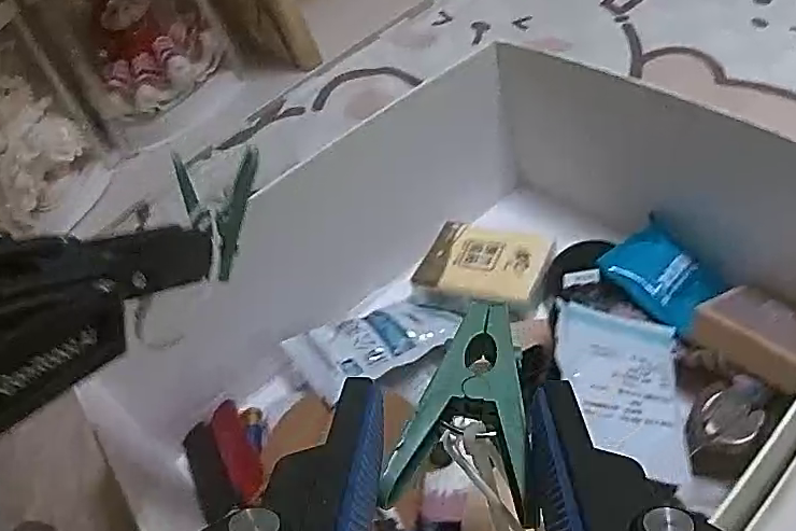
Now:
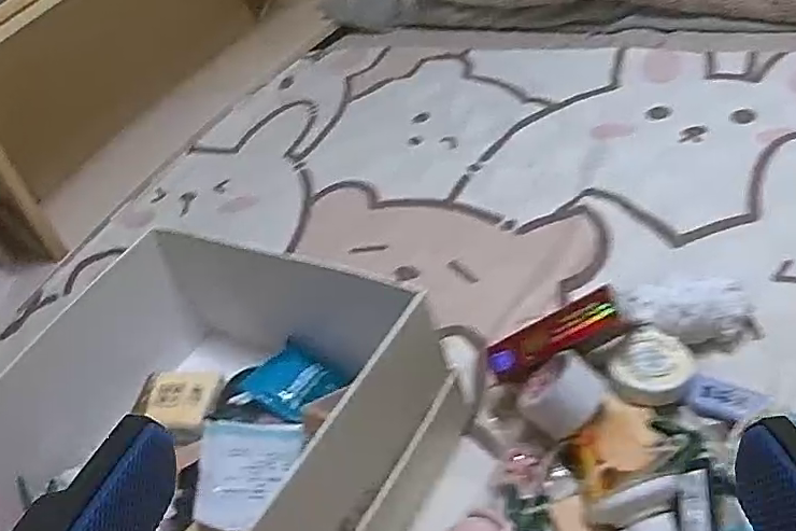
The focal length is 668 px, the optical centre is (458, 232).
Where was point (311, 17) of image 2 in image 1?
out of view
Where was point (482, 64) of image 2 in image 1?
out of view
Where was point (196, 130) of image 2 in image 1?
out of view
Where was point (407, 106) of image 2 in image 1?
out of view
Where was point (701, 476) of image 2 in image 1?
out of view
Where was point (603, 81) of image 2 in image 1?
out of view
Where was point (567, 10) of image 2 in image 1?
out of view
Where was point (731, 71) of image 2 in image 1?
out of view
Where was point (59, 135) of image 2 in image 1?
out of view
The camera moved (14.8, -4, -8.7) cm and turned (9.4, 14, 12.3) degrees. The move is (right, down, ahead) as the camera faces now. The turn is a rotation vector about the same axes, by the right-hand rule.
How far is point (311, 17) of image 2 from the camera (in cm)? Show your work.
Match in image 1: out of view, so can't triangulate
Depth ≈ 108.4 cm
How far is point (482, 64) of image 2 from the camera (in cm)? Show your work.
Match in image 1: out of view, so can't triangulate
Depth ≈ 81.3 cm
